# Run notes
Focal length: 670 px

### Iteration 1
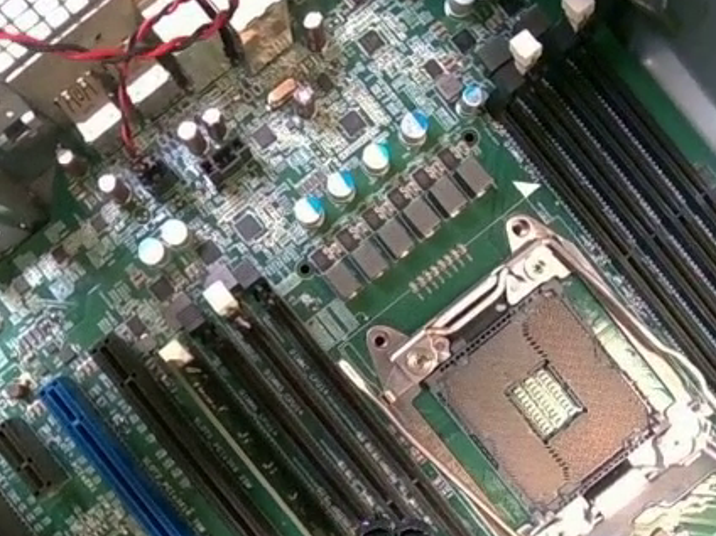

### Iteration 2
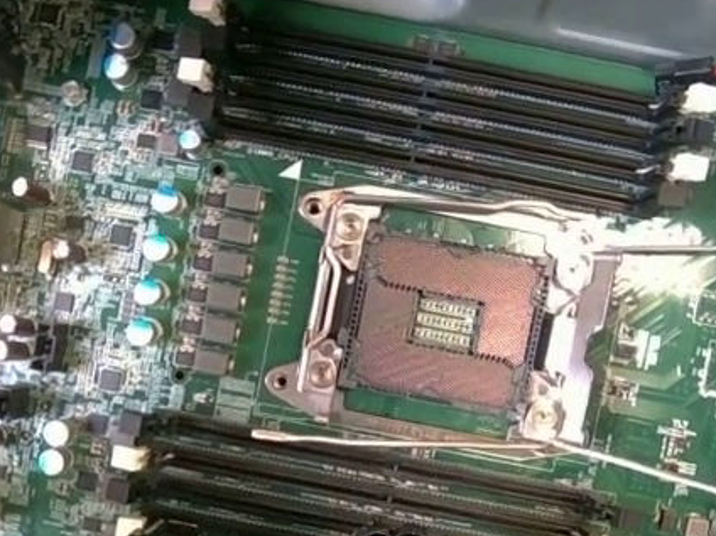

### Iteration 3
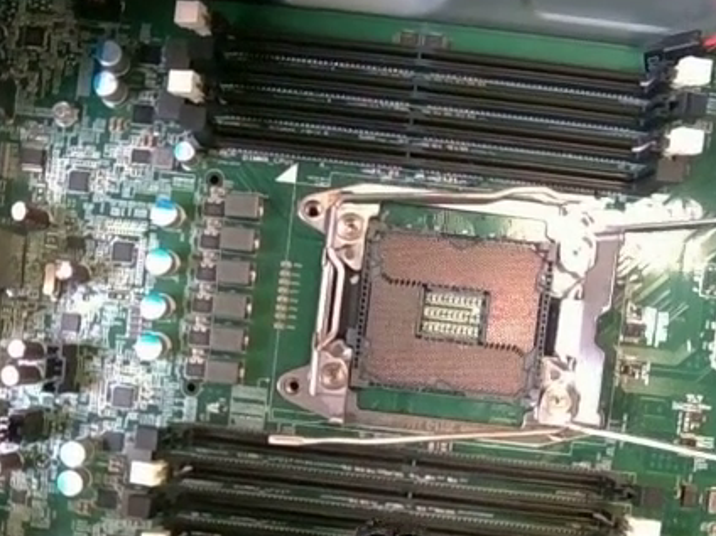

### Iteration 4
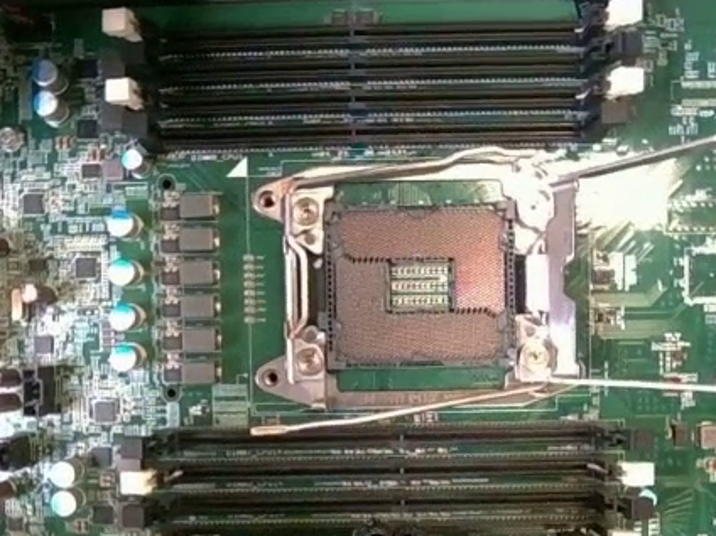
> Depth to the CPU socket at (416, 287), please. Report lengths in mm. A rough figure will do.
~208 millimetres.
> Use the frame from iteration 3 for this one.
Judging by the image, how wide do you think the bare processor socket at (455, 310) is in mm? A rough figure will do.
~56 millimetres.
